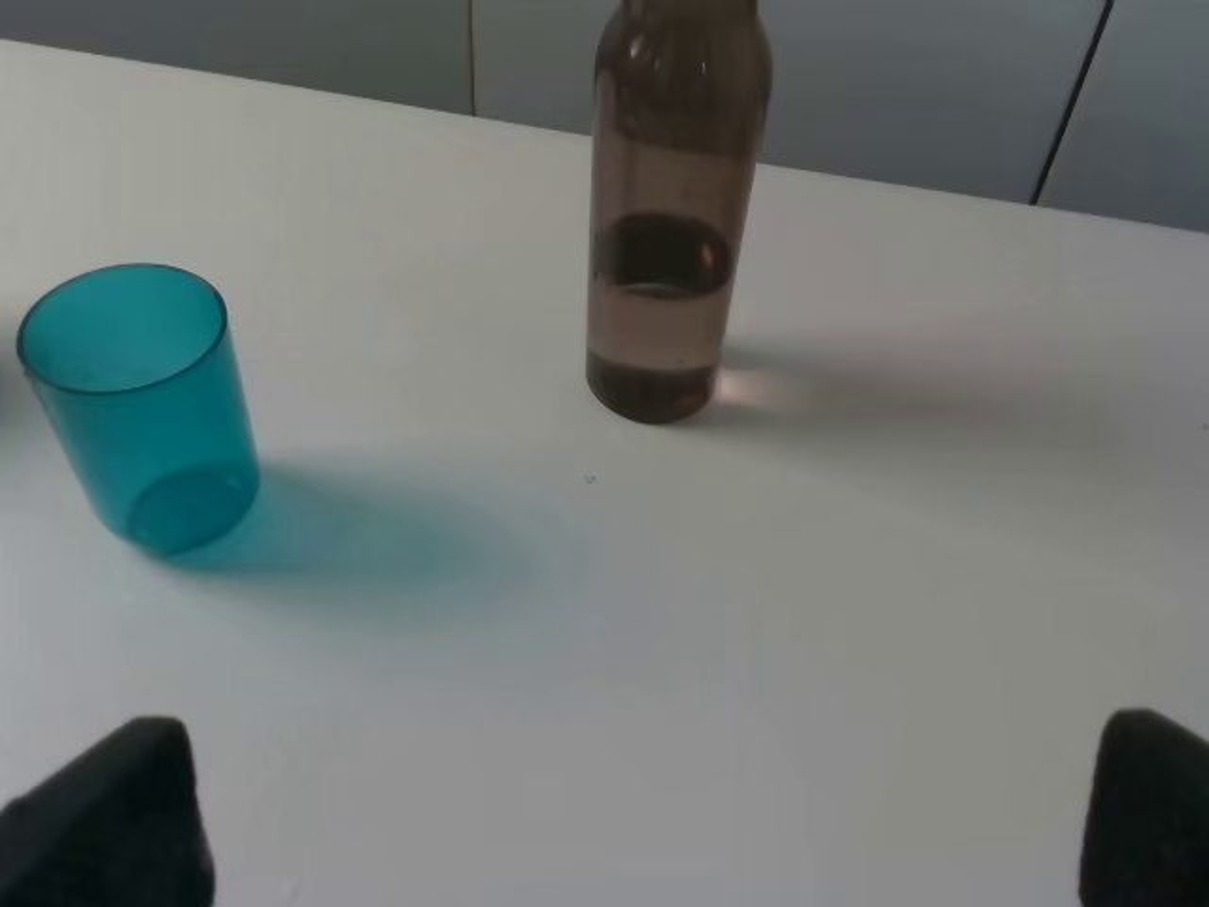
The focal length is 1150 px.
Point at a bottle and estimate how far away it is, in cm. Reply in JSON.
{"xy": [682, 65], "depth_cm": 39.2}
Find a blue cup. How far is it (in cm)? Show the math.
Pixel: (127, 358)
Edges: (94, 273), (219, 536)
Apparent span = sqrt((219 - 94)^2 + (536 - 273)^2) = 291 px
Real span: about 10.9 cm
Distance = focal length * real span / apparent span = 1150 * 10.9 / 291 = 43.1 cm
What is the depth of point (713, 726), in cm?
41.7
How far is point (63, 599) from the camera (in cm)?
43.4
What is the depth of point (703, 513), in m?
0.484
